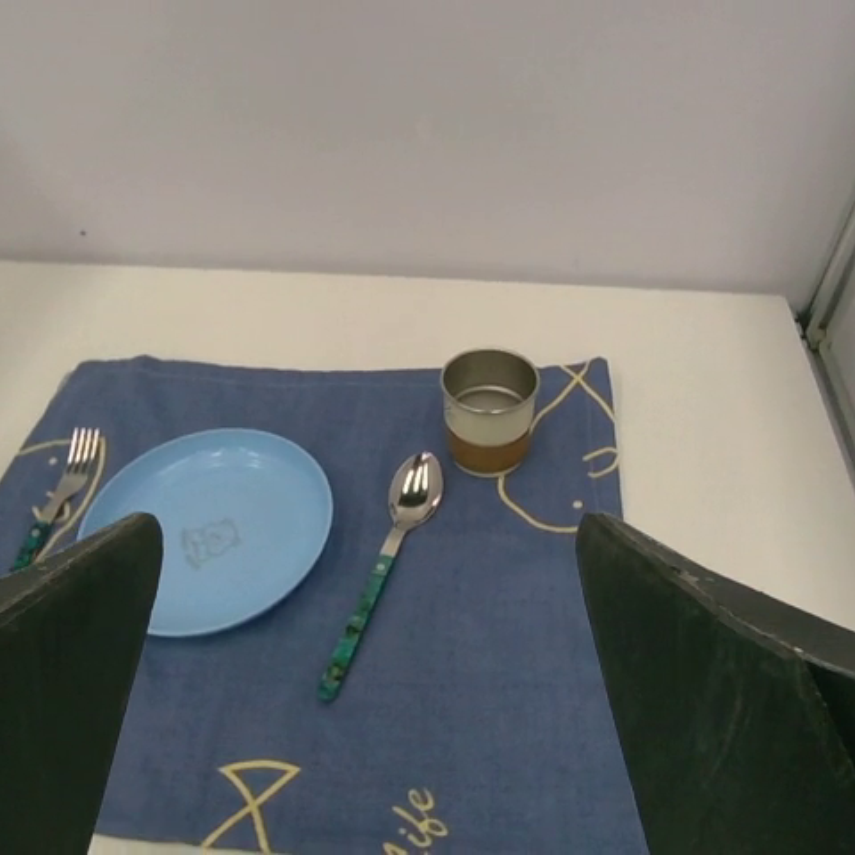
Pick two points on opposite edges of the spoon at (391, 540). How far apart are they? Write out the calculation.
Physical span ~ 19.8 cm
Endpoints: (321, 681), (434, 454)
Span in the image = sqrt((434 - 321)**2 + (681 - 454)**2) = 254 px
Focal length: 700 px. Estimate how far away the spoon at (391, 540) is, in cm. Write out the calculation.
Distance from the camera = focal length * physical span / span in the image = 700 * 19.8 / 254 = 54.6 cm
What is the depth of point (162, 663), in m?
0.483
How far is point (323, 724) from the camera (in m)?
0.446
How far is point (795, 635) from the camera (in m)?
0.086
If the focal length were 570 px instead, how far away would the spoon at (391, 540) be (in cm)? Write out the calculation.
Distance from the camera = focal length * physical span / span in the image = 570 * 19.8 / 254 = 44.4 cm
